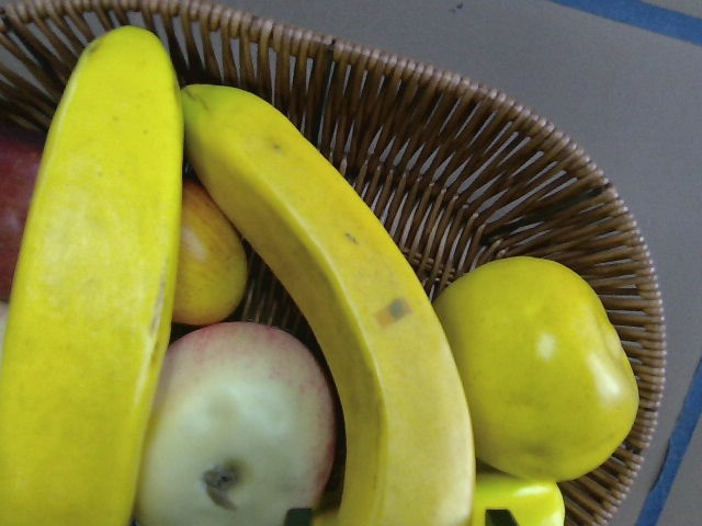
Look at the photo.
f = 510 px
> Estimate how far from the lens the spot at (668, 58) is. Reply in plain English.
The z-distance from the camera to the spot at (668, 58) is 21.3 cm.
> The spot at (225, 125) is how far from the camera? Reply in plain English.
The spot at (225, 125) appears at a camera distance of 15.1 cm.
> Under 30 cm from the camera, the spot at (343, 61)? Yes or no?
Yes.
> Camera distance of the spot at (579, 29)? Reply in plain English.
Along the camera's viewing axis, the spot at (579, 29) is 21.0 cm out.
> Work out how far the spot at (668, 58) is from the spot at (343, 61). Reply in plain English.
The Euclidean distance from the spot at (668, 58) to the spot at (343, 61) measures 14.4 cm.
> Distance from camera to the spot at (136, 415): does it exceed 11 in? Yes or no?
No.
